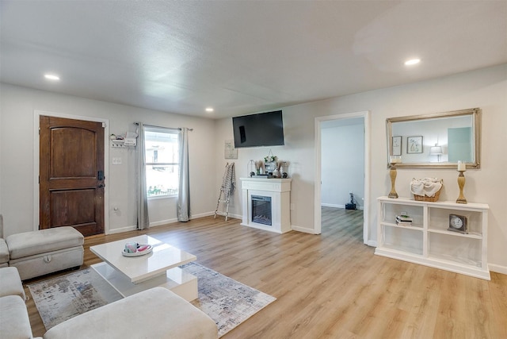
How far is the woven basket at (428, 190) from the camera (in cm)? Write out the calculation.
Edge pixels: (410, 187), (442, 187)
Real size ≈ 41.8 cm
Apparent size = 442 − 410 = 32 px
Focal length ≈ 250 px
Depth = focal length × real size ÷ apparent size = 250 × 41.8 ÷ 32 = 326.6 cm
